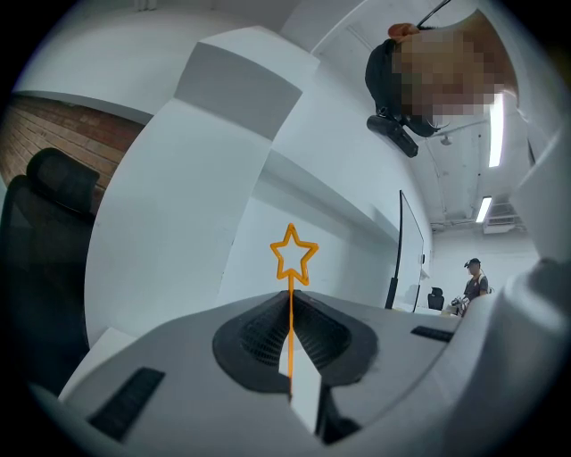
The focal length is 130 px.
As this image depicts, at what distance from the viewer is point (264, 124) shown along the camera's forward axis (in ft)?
1.22

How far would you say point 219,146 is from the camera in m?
0.33

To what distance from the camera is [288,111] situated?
34.9cm

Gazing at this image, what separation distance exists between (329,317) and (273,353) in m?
0.06

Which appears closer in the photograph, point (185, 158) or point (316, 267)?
point (185, 158)

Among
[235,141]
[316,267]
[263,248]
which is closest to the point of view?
[235,141]

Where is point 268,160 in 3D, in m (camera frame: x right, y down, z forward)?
(-0.081, -0.277, 0.513)

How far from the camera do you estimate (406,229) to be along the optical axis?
0.72 metres

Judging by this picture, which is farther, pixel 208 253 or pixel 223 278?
pixel 223 278

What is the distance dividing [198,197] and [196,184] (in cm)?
3.6

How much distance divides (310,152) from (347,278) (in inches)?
32.43

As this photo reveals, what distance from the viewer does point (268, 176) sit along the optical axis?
0.60 meters

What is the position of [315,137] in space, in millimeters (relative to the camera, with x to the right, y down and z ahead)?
(131, -435, 566)

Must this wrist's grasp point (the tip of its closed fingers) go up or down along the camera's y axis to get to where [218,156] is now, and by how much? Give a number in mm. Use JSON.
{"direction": "up", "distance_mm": 253}

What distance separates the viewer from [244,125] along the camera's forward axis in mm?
362

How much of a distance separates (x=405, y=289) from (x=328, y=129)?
1.18 metres

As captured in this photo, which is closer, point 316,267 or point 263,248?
point 263,248

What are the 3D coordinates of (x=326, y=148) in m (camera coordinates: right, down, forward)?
(0.193, -0.394, 0.598)

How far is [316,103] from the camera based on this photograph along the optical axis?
0.61 metres

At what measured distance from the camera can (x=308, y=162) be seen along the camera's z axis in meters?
0.53

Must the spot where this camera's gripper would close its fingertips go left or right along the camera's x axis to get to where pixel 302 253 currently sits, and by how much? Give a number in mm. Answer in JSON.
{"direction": "right", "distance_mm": 63}

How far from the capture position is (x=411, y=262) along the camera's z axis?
846 mm

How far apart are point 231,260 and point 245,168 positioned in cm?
35.0

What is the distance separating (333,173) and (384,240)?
869 millimetres

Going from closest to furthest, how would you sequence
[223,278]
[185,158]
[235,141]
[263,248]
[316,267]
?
[185,158], [235,141], [223,278], [263,248], [316,267]

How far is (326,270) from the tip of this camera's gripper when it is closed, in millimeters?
716

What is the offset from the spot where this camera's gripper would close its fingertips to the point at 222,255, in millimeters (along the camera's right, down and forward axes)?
(-177, 19, 214)
